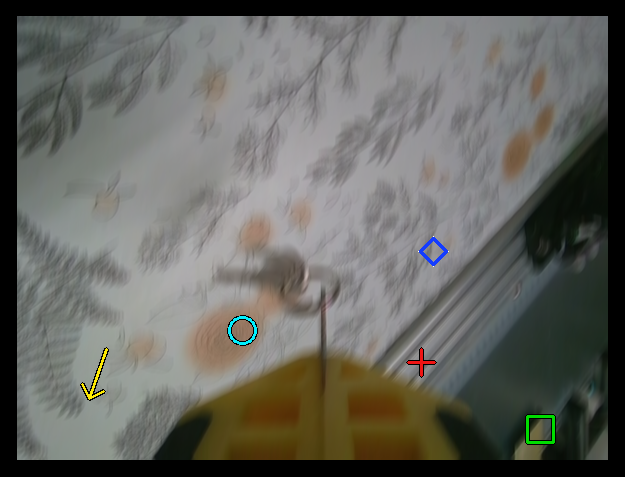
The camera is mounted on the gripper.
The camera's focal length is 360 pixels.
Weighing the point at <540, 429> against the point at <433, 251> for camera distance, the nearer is the point at <433, 251>.
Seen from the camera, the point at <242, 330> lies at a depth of 194 mm.
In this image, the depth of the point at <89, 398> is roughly 158 mm.
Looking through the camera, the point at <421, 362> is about 300 mm away.
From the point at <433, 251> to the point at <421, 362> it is 99 mm.
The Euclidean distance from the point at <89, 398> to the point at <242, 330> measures 74 mm.
